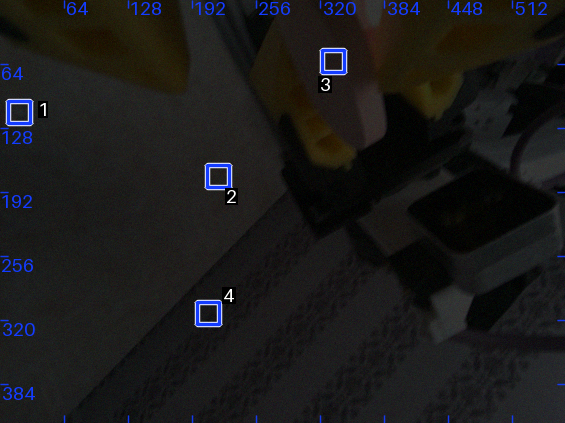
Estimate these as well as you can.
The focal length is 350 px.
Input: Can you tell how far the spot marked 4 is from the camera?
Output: 74.6 centimeters
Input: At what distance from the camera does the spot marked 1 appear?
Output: 34.9 centimeters
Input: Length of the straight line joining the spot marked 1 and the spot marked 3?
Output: 38.5 centimeters
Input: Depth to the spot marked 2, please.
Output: 58.7 centimeters
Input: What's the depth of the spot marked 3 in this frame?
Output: 9.0 centimeters
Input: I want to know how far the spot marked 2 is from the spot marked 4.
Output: 32.6 centimeters
